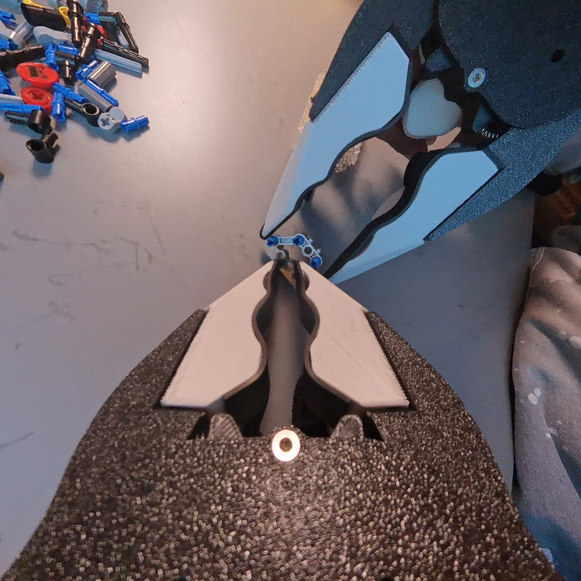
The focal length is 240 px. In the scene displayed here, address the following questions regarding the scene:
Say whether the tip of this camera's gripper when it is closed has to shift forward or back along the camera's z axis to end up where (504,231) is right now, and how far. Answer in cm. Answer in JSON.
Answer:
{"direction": "forward", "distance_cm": 13.0}

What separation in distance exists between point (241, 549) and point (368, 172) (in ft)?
0.792

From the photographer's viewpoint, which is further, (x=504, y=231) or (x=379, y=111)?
(x=504, y=231)

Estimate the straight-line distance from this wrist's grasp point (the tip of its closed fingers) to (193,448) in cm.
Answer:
11.4

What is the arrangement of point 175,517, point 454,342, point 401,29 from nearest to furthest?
point 175,517, point 401,29, point 454,342

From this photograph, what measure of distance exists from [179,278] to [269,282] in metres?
0.056

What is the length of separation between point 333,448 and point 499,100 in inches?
5.39

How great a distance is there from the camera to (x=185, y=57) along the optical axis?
0.170 m

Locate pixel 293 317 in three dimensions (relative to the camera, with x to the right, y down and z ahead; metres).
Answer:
(0.002, 0.017, 0.158)

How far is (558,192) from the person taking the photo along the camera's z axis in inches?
14.24

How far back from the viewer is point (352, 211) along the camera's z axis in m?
0.199

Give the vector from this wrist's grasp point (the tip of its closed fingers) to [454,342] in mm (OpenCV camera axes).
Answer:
(141, 59, 57)

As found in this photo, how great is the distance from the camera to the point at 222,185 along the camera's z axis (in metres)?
0.159

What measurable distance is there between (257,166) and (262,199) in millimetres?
25

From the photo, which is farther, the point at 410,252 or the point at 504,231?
the point at 504,231

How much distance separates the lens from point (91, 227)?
12.5cm

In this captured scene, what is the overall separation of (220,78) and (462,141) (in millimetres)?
168

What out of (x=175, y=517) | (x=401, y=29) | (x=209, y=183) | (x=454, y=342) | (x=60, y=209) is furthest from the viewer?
(x=454, y=342)

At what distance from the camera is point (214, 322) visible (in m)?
0.090

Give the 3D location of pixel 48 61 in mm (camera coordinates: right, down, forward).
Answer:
(-129, -122, 130)

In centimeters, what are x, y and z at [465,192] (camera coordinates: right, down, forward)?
(8.2, -4.6, 11.5)

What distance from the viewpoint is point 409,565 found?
38 mm

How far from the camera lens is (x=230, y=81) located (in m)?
0.180

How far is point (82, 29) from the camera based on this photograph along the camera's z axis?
0.139 m

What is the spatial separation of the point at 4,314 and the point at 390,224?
182 millimetres

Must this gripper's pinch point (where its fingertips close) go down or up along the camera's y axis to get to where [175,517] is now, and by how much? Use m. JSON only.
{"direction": "down", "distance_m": 0.054}

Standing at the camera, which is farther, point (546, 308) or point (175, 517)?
point (546, 308)
